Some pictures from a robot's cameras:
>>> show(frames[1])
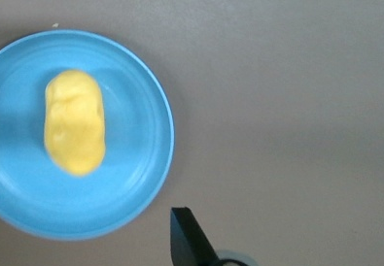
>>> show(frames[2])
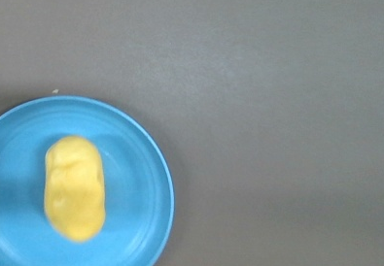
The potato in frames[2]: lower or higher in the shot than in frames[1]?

lower

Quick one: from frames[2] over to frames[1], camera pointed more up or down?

down

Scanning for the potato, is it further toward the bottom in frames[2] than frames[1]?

yes

